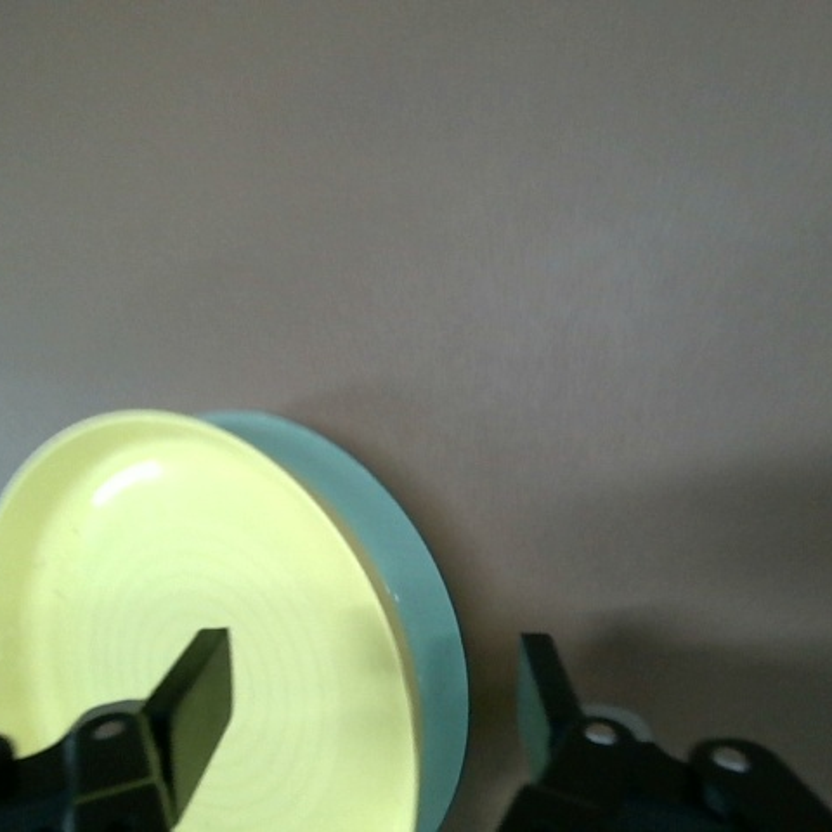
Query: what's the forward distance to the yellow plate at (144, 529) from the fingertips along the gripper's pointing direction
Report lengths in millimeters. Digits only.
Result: 79
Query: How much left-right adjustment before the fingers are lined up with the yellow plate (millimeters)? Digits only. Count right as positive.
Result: -89
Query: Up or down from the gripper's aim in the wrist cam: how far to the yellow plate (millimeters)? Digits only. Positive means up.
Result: 11
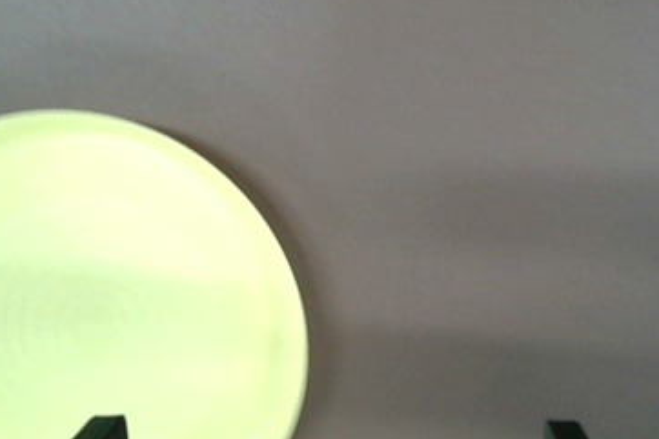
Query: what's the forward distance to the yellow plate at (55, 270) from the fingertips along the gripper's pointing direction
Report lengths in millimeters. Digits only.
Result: 125
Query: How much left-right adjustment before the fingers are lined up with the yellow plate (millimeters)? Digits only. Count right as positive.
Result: -124
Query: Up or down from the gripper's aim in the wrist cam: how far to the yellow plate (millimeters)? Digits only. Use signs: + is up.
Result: 9
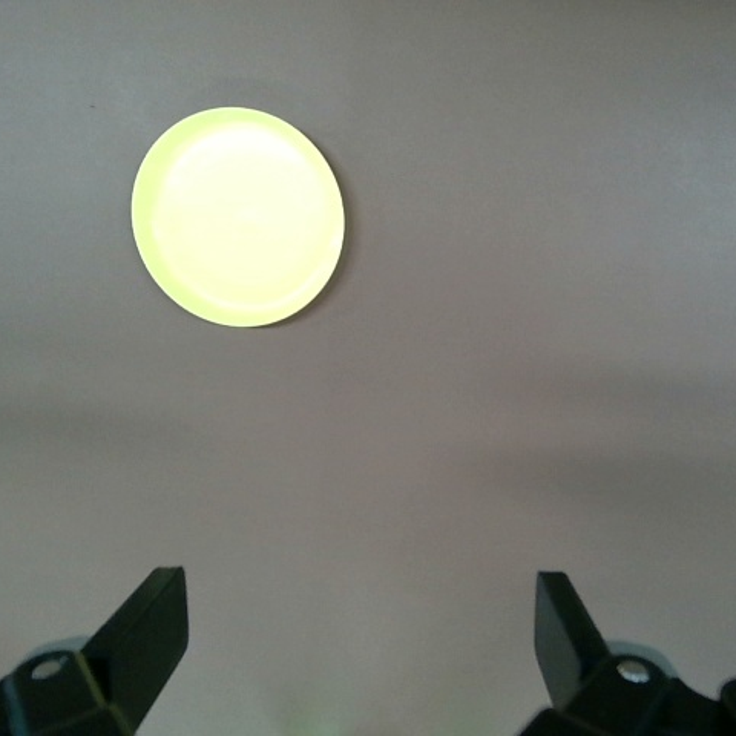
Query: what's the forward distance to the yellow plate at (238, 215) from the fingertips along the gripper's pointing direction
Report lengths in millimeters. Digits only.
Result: 383
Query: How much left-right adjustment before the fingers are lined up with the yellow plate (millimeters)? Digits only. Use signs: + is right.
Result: -135
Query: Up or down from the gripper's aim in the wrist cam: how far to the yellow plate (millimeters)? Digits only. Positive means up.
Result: 154
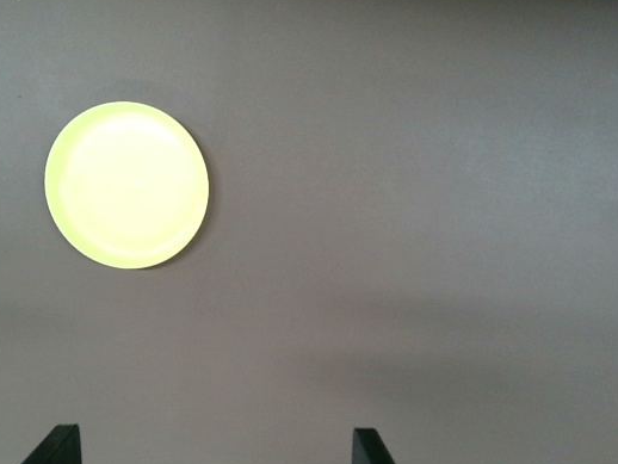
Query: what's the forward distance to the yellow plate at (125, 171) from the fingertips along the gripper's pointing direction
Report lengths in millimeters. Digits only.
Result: 383
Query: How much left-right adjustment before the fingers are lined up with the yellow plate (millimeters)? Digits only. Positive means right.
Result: -130
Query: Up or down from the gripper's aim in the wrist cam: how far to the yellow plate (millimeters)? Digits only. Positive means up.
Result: 131
